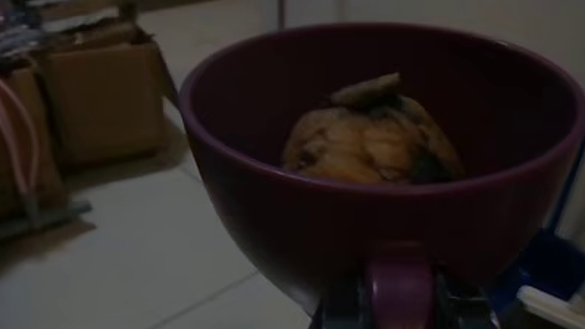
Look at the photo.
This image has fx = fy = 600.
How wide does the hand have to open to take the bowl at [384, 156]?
83 mm
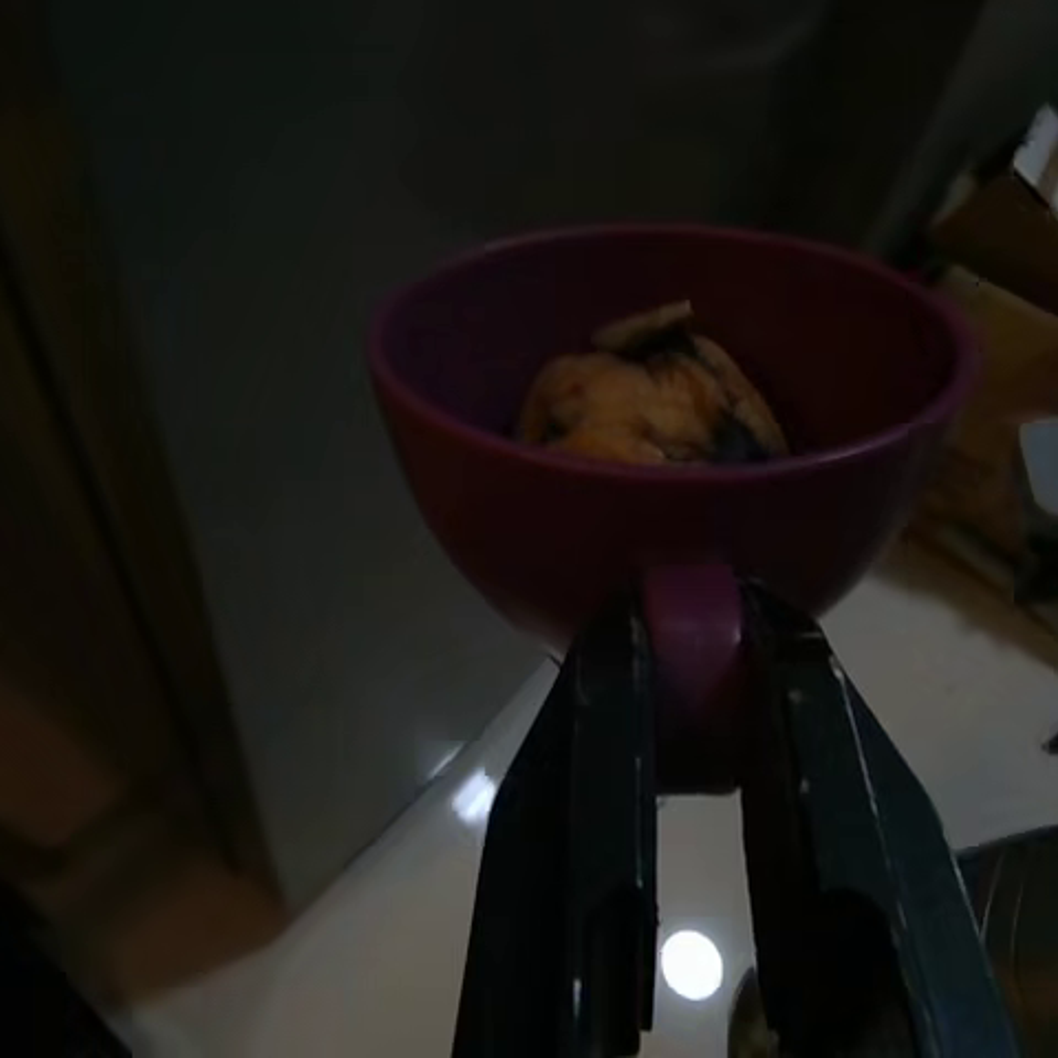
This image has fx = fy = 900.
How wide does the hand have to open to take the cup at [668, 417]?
79 mm
